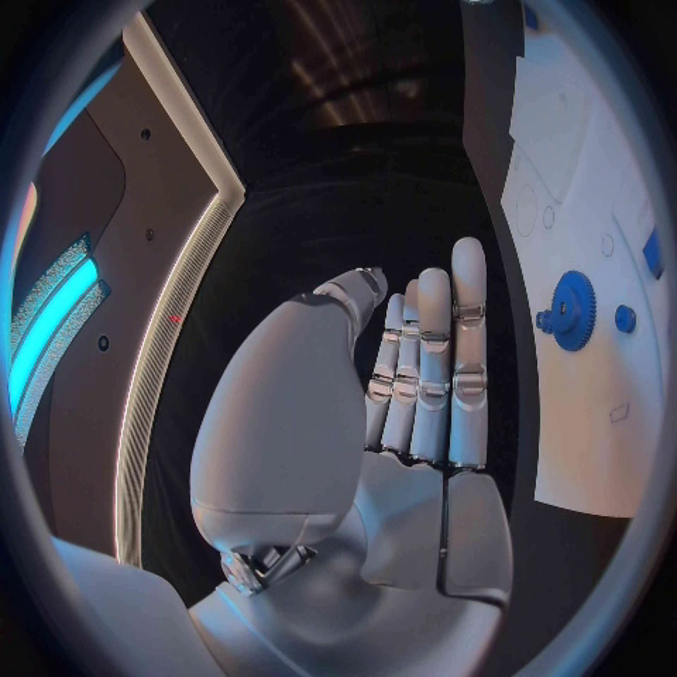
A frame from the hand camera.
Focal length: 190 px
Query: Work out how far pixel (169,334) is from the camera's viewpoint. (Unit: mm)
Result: around 1012 millimetres
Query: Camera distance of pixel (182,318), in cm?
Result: around 108 centimetres
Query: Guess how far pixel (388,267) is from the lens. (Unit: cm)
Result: around 70 centimetres
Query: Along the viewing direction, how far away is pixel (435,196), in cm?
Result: around 74 centimetres
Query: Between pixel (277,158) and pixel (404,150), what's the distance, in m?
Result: around 0.98 metres
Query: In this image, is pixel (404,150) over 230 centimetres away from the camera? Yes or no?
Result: no
